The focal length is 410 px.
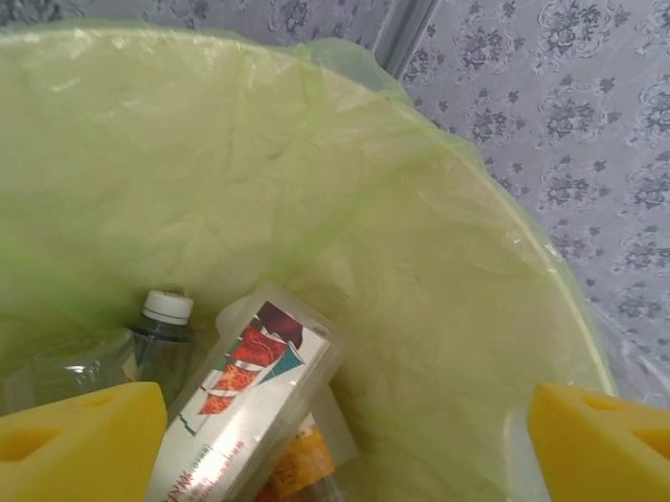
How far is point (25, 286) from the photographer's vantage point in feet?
0.660

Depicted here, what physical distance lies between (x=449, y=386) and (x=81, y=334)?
0.216 metres

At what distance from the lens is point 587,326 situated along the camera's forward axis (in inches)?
5.38

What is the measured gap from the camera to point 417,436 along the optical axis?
225mm

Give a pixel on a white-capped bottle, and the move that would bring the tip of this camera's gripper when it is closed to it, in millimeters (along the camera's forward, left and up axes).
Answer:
(162, 335), offset (193, 125, -23)

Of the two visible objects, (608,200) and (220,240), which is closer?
(220,240)

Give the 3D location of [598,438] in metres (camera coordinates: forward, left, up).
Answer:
(0.069, -0.044, -0.032)

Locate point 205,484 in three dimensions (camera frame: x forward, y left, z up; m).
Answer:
(0.185, 0.061, -0.106)

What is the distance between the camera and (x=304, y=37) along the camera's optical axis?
32.9 centimetres

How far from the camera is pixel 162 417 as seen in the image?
94mm

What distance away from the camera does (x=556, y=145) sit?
44.4cm

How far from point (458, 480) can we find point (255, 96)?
0.640 feet

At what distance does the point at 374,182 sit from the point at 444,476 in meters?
0.149

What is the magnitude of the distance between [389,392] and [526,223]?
0.145 meters

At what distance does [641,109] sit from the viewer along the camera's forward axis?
0.373m

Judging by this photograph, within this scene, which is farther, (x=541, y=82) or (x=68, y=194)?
(x=541, y=82)

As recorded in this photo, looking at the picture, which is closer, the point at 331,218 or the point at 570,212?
the point at 331,218

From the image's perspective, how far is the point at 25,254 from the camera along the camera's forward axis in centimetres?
18.8

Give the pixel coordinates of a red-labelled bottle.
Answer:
[302, 471]
